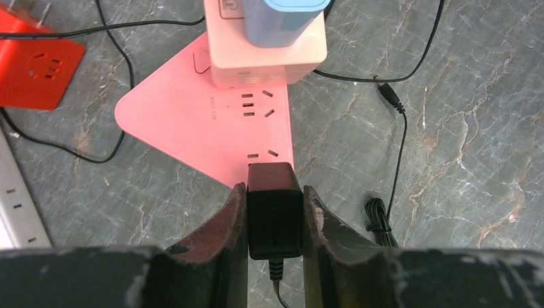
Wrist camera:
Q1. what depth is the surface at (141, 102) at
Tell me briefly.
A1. It's 19.3 cm away.

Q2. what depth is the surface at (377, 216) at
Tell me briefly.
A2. It's 23.1 cm away.

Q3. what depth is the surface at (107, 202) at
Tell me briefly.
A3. It's 24.8 cm away.

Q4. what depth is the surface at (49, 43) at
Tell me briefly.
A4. It's 20.4 cm away.

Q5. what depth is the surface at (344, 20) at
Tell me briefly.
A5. It's 22.6 cm away.

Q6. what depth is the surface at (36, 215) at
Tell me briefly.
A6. It's 24.8 cm away.

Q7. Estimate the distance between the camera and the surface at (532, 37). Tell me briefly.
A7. Roughly 21.8 cm.

